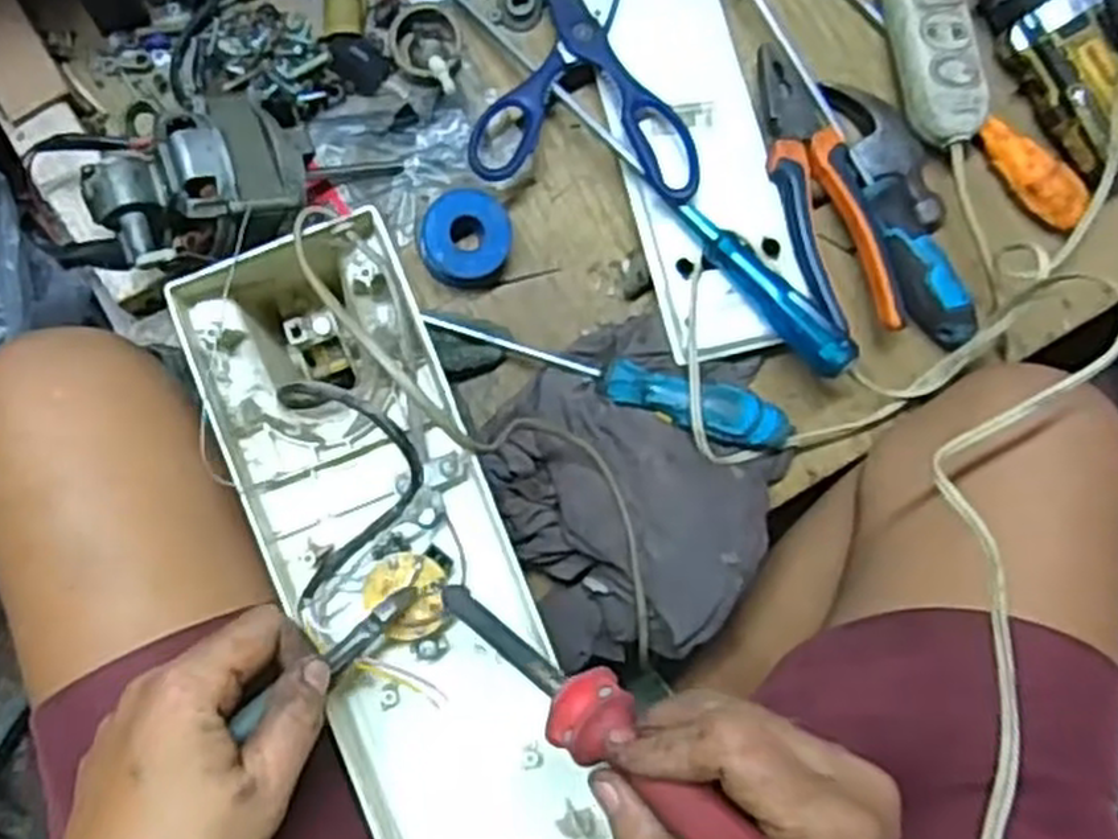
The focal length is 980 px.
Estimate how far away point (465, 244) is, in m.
0.587
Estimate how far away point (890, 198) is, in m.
0.603
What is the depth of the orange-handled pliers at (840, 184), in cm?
60.3
